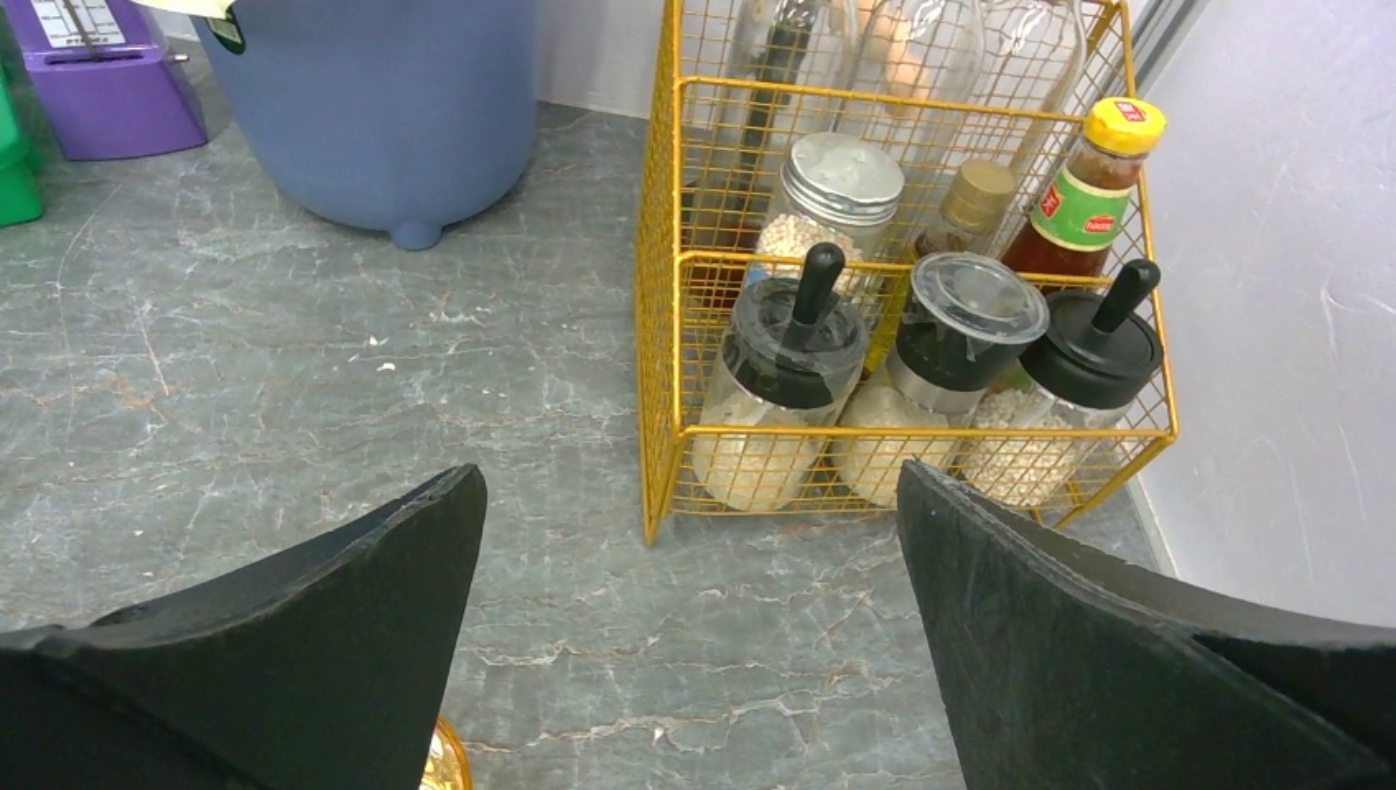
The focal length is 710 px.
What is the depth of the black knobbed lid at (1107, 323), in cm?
32.3
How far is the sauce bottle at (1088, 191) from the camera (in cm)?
33.6
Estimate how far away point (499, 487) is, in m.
0.410
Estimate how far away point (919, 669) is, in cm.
38.0
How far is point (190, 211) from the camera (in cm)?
51.3
